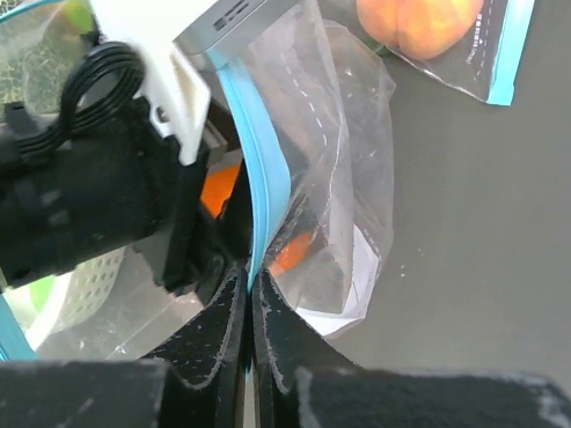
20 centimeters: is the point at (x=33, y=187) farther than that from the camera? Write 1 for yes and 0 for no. 0
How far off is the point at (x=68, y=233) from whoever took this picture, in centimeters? Its depth is about 14.4 centimeters.
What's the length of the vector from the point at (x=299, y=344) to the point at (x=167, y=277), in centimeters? I get 11.0 centimeters.
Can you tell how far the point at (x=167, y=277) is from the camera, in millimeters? The point at (x=167, y=277) sits about 186 millimeters away.
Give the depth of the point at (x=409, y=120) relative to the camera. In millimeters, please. It's roughly 304 millimeters from the lens.
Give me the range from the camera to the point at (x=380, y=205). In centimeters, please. Its depth is about 29.5 centimeters.
